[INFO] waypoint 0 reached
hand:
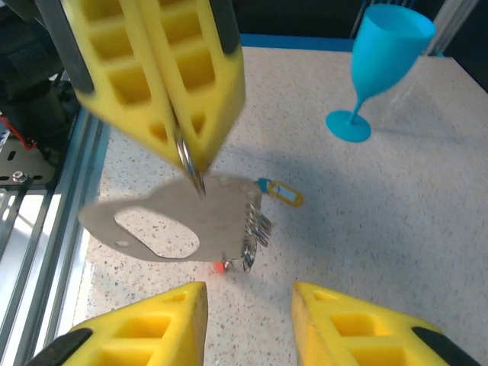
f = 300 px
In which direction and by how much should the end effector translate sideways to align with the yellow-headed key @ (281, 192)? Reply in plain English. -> In the left-right direction, the yellow-headed key @ (281, 192) is displaced from the claw by 4.4 cm right.
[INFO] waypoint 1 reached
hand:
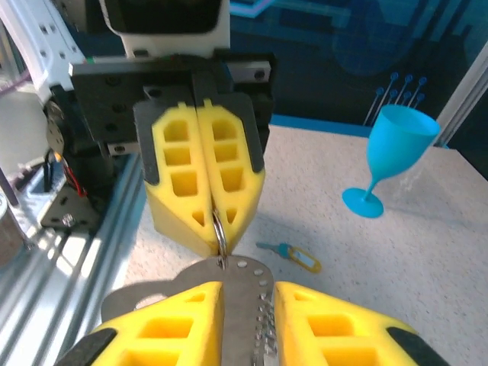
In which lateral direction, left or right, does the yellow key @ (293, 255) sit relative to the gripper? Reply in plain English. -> In this image, the yellow key @ (293, 255) sits on the gripper's right.
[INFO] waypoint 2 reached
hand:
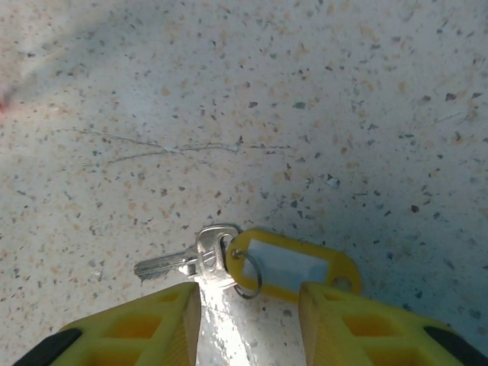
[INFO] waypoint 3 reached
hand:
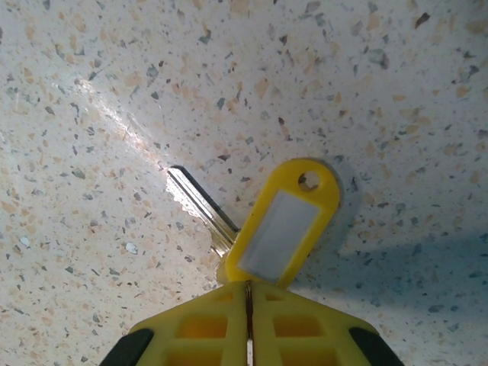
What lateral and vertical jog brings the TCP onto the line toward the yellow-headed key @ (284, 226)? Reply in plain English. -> To center the yellow-headed key @ (284, 226) on the tool axis, the gripper moves 1.0 cm right and 2.1 cm up.
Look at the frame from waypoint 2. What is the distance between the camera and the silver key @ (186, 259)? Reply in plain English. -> The silver key @ (186, 259) has a depth from the camera of 12.4 cm.
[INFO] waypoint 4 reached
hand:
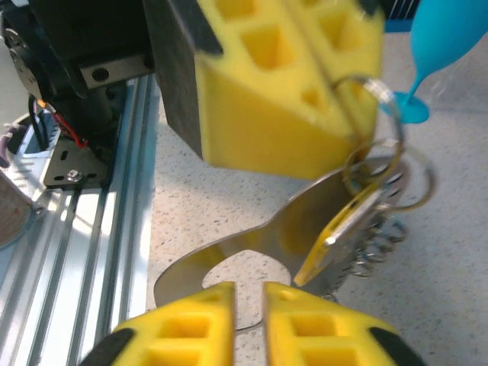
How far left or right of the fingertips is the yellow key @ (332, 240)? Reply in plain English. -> The left-right offset of the yellow key @ (332, 240) with respect to the end effector is 2.0 cm right.
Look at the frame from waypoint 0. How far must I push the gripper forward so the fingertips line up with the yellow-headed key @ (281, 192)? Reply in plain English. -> The along-axis distance from the fingertips to the yellow-headed key @ (281, 192) works out to 27.2 cm.
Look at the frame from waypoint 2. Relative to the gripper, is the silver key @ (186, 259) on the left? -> Yes.
